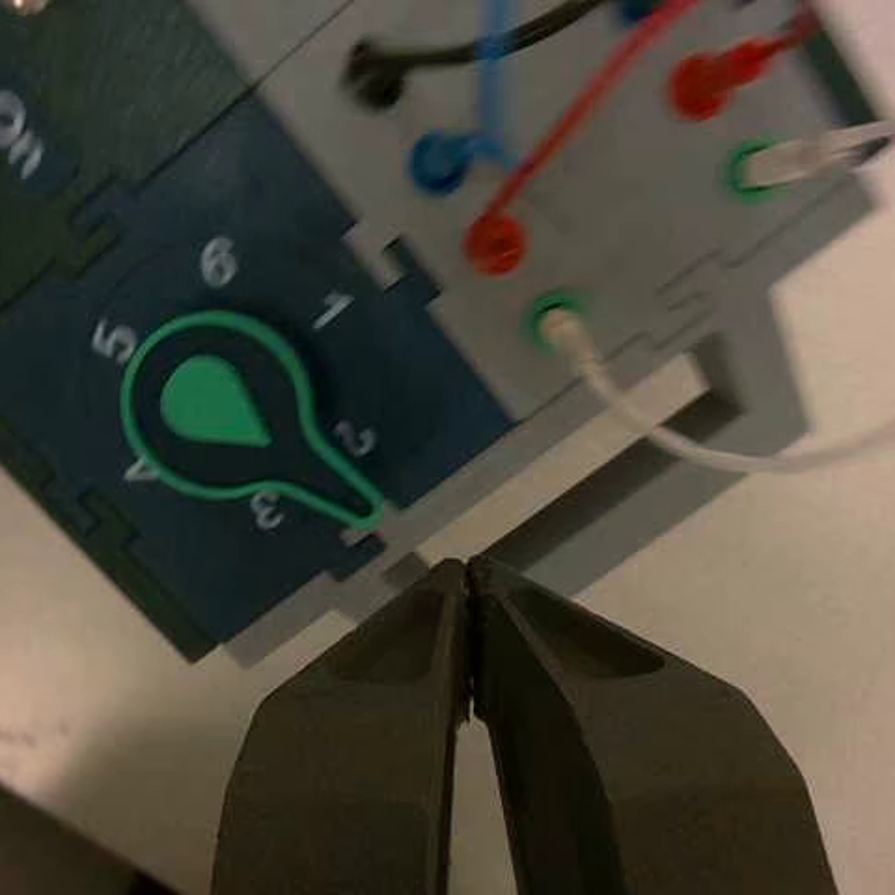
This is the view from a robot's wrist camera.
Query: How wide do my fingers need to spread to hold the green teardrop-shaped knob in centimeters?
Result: 1.9
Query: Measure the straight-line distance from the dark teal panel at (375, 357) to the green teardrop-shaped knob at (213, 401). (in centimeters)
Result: 4.1
